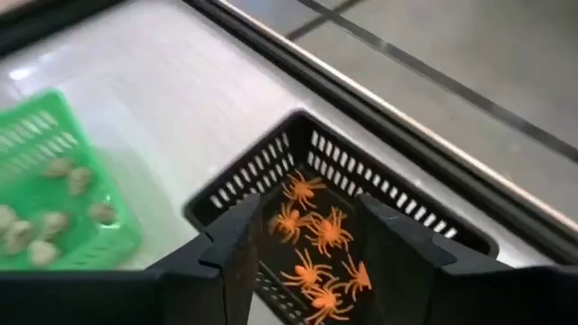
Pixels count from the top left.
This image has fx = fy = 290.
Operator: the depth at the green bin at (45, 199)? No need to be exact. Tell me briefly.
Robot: Roughly 249 millimetres from the viewpoint.
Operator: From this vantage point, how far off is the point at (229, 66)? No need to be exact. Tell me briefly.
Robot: About 333 millimetres from the camera.
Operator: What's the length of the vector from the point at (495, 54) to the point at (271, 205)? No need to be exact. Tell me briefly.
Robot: I get 1222 millimetres.
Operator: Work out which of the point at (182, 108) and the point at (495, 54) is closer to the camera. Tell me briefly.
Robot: The point at (182, 108), by the look of it.
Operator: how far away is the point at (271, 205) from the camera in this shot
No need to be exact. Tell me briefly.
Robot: Estimated at 235 millimetres.
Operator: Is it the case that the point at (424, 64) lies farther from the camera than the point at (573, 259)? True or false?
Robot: true
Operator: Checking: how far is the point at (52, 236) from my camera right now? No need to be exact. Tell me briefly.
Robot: Roughly 226 millimetres.
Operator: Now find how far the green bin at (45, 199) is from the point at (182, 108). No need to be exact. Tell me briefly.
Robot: Around 142 millimetres, point to point.
